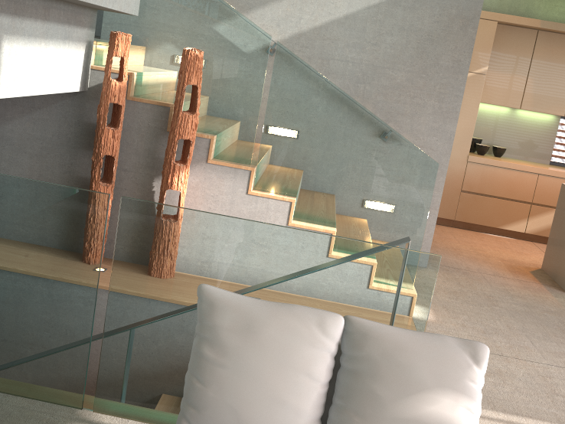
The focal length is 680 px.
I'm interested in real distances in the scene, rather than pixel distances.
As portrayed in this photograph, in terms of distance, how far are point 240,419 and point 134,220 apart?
1033 mm

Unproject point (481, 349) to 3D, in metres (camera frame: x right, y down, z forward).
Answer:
(0.63, 0.43, 2.19)

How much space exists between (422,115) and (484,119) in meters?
2.90

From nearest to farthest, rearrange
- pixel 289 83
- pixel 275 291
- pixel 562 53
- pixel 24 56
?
pixel 275 291, pixel 24 56, pixel 289 83, pixel 562 53

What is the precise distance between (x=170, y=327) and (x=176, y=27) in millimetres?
2562

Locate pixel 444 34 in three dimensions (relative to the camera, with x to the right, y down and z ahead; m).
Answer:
(1.41, -1.54, 5.86)

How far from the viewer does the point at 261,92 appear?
15.6 ft

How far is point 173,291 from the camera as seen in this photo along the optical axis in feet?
9.38

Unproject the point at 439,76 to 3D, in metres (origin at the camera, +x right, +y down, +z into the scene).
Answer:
(1.38, -1.20, 5.94)

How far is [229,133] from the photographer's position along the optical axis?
4.84 metres

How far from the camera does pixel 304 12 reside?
19.4ft

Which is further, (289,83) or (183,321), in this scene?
(289,83)

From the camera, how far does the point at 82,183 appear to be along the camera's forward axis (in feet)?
16.1

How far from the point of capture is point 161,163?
15.9 feet

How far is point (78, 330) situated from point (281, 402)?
119 cm

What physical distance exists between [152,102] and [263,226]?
7.54ft

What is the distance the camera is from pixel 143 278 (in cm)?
286

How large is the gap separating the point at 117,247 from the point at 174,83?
2231 millimetres

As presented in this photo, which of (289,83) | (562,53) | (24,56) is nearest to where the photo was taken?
(24,56)

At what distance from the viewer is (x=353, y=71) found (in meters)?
5.98

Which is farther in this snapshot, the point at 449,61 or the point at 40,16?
the point at 449,61

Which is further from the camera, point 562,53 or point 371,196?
point 562,53

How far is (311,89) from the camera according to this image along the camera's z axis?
186 inches
